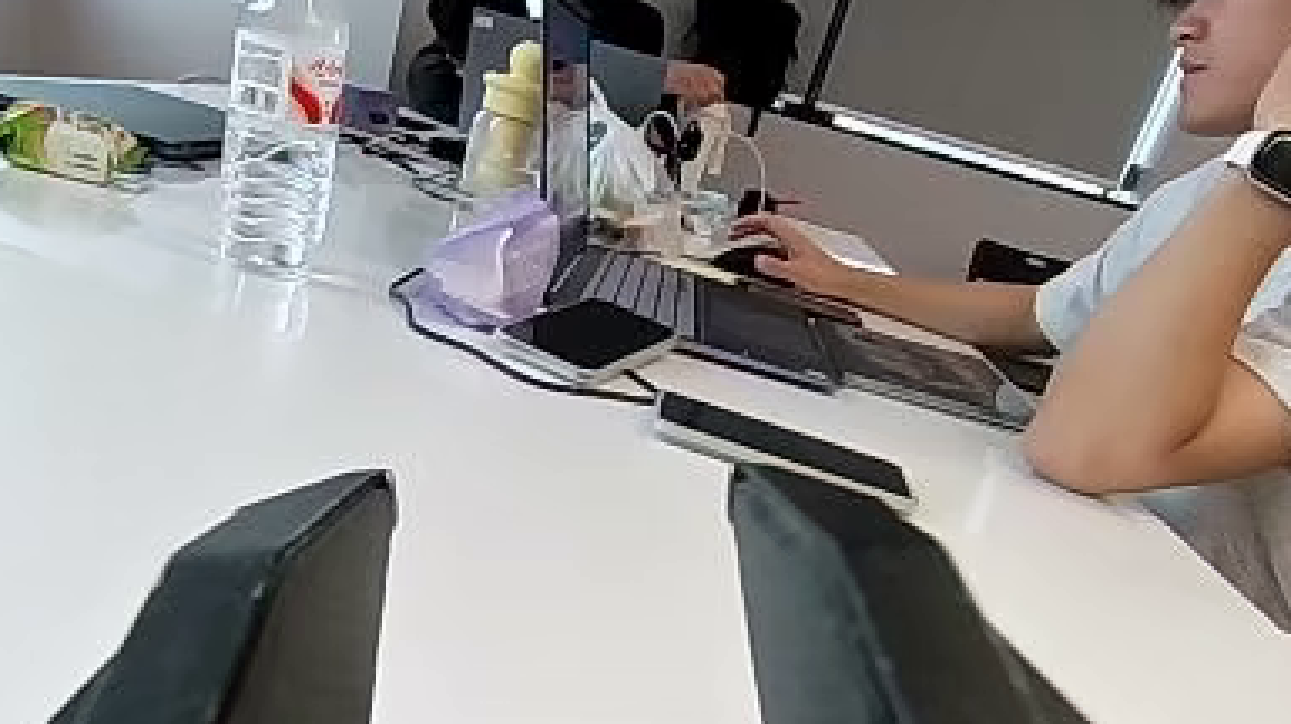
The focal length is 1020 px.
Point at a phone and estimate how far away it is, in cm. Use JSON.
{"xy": [695, 424], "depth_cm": 61.0}
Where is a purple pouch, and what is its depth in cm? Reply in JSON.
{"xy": [487, 273], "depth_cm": 69.5}
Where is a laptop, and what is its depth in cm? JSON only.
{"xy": [762, 340], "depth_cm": 87.7}
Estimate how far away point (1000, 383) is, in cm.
100.3
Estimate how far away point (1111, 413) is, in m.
0.699
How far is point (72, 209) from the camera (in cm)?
71.5
